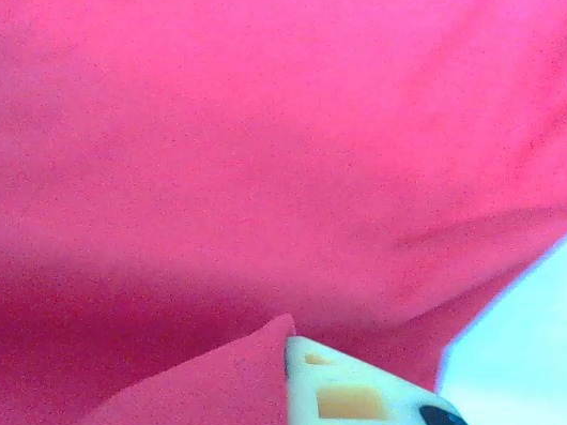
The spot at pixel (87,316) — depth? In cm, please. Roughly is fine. 21
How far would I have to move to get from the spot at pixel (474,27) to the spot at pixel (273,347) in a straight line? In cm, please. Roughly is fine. 25
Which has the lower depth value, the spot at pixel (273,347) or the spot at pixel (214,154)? spot at pixel (273,347)
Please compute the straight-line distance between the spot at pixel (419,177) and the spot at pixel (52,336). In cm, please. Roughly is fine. 21
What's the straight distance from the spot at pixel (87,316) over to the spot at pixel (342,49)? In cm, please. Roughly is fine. 21
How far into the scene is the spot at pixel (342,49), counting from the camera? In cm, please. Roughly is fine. 26
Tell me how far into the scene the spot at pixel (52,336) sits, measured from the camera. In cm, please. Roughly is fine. 21
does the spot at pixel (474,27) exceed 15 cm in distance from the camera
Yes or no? Yes.
